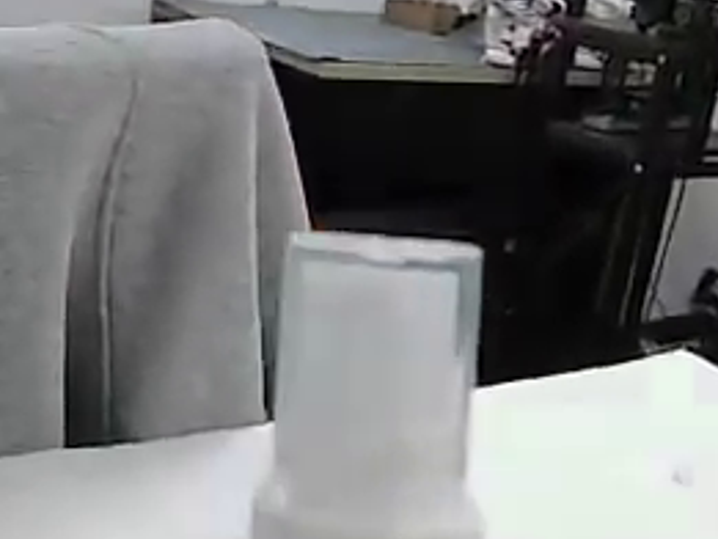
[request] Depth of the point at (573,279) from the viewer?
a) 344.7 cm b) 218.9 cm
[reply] b
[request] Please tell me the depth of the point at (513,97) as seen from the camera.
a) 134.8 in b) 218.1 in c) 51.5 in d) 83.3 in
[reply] d
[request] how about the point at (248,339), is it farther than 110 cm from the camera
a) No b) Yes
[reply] a
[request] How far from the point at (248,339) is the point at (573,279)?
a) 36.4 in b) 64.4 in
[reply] b
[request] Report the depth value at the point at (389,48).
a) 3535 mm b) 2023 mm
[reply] b
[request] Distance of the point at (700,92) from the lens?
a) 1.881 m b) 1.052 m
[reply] a
